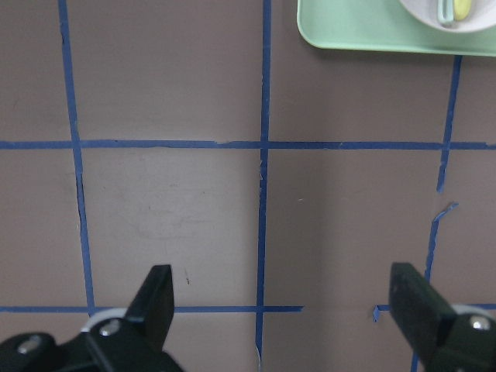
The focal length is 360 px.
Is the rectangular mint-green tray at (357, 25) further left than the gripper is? No
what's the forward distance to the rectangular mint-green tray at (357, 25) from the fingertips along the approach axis 320 mm more.
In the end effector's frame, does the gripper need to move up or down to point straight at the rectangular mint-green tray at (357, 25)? Move the gripper up.
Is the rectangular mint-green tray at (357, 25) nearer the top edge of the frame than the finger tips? Yes.
